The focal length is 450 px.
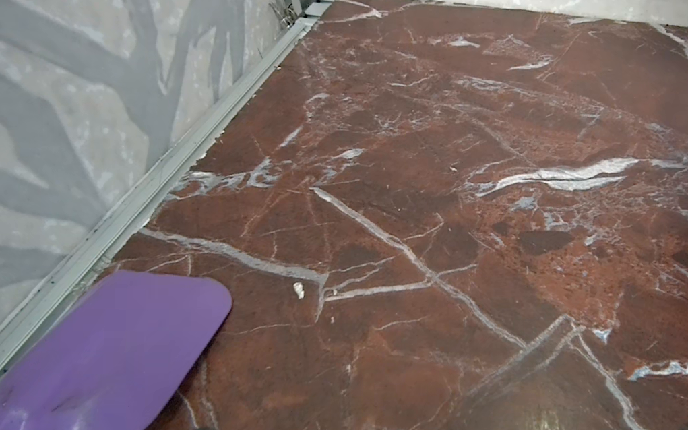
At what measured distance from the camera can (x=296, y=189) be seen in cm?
26.9

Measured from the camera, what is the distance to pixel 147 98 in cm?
36.9

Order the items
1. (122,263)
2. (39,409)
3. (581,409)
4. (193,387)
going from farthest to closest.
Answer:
(122,263), (193,387), (39,409), (581,409)

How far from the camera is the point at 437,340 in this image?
0.194 m

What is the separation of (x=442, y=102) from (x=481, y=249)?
0.119 metres

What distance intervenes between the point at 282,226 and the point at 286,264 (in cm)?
2.4

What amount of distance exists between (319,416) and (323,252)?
75 millimetres

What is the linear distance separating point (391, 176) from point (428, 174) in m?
0.021

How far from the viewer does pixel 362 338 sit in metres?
0.203

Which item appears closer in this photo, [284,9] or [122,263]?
[122,263]

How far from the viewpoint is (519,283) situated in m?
0.202

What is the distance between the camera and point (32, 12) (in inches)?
11.54

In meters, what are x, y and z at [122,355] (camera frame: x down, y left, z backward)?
(0.050, 0.082, -0.203)

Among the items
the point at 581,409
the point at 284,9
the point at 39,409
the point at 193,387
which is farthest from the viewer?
the point at 284,9

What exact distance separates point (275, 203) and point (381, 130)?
0.257 ft

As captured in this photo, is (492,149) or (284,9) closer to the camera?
(492,149)

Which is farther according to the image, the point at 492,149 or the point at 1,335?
the point at 1,335

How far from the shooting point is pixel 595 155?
0.794ft

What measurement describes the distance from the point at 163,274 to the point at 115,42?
174mm

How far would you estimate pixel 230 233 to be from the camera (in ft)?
0.842

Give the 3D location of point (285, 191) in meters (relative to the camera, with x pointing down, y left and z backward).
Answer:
(-0.013, 0.030, -0.269)

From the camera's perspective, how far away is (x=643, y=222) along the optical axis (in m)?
0.207

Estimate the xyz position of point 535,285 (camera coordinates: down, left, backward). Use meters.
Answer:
(0.031, -0.089, -0.199)
